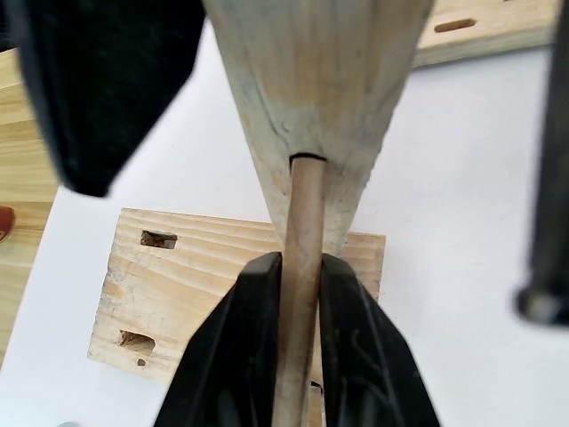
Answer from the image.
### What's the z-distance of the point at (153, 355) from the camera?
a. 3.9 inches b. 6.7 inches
b. 6.7 inches

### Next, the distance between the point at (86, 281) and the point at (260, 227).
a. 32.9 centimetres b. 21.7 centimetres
b. 21.7 centimetres

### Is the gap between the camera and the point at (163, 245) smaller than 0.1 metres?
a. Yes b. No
b. No

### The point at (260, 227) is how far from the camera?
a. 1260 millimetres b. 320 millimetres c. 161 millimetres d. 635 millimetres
c. 161 millimetres

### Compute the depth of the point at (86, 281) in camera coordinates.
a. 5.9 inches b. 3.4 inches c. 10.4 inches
c. 10.4 inches

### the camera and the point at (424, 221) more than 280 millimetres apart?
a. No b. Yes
a. No

